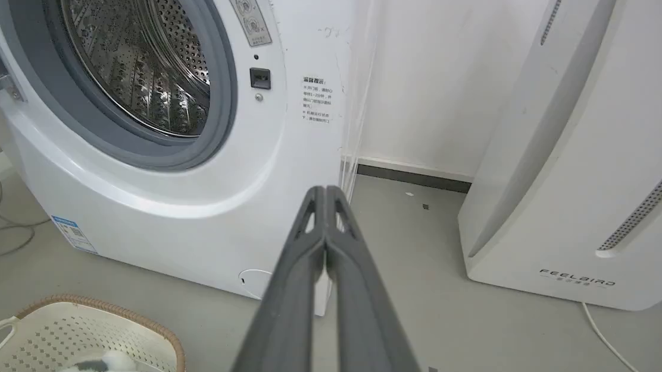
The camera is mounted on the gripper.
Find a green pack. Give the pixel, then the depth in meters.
I don't see any green pack in this image.
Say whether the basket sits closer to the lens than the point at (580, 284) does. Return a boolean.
True
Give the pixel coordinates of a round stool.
There isn't a round stool in this view.
